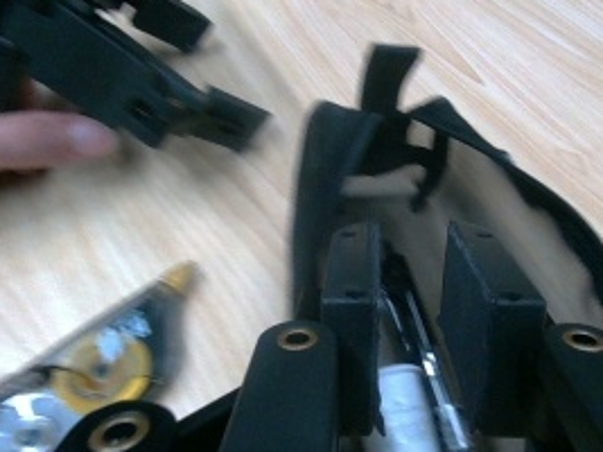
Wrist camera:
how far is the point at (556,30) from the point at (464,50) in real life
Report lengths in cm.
7.6

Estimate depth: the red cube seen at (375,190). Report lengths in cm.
no red cube in view

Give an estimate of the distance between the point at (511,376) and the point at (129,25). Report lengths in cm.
30.3

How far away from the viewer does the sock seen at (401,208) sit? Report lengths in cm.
sock not found

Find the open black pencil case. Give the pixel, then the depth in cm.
(563,236), 13.8 cm

